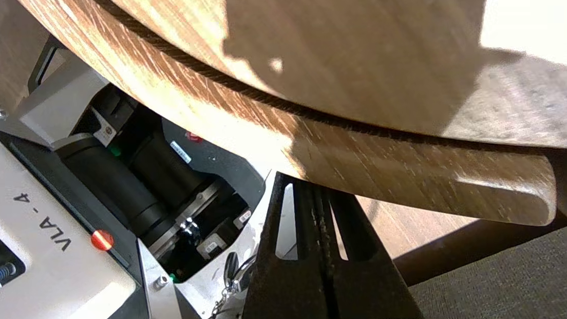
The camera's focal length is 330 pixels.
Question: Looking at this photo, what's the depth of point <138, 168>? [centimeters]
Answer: 63.5 cm.

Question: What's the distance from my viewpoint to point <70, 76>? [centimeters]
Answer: 59.3 cm.

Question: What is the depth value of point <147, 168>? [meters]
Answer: 0.631 m.

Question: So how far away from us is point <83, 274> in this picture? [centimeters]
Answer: 27.6 cm.

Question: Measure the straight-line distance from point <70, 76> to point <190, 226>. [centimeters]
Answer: 36.7 cm.

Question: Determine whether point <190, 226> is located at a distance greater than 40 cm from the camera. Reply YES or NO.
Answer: YES.

